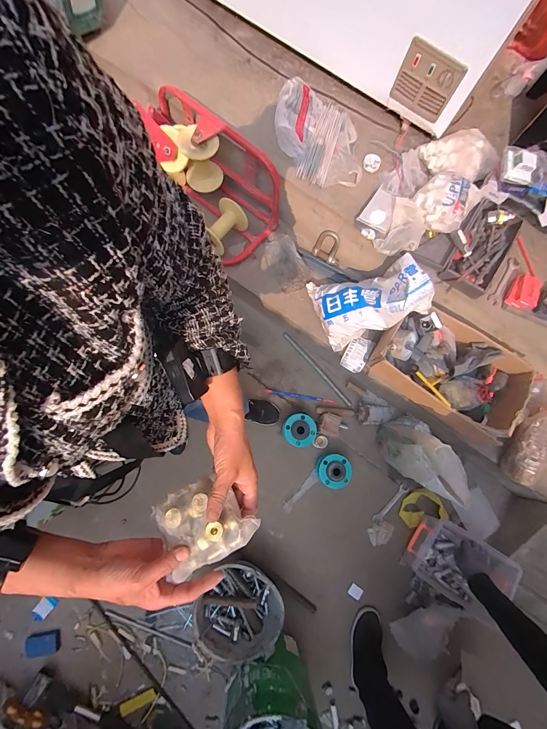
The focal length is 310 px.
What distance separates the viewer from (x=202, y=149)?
110.8cm

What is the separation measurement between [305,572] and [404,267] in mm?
1173

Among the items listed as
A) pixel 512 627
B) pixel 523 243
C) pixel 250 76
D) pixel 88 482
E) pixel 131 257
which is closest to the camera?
pixel 131 257

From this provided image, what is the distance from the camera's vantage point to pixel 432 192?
1.018 m

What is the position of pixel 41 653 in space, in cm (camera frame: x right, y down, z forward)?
(-81.4, 101.5, 109.3)

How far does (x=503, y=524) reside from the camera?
127.9 centimetres

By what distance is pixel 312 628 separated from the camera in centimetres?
121.8

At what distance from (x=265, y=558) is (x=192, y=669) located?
47.8 centimetres

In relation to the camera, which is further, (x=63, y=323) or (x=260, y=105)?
(x=260, y=105)

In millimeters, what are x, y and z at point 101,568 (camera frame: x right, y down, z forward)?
(-192, 228, 348)

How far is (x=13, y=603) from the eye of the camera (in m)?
1.153

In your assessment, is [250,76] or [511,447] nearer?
[511,447]

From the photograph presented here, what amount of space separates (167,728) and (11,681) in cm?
57.0

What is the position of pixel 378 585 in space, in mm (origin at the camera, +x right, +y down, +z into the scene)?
(427, 900, 1264)

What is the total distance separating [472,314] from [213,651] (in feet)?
4.793

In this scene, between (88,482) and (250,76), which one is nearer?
(88,482)

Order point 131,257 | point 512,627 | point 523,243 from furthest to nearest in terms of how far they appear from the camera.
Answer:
point 523,243, point 512,627, point 131,257

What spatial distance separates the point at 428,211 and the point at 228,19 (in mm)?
1223

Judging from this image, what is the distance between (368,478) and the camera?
4.254 feet

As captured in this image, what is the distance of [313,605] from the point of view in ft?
4.016

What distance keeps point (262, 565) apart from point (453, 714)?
651 mm

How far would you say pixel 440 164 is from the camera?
111.0cm

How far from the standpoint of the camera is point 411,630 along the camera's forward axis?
1144mm
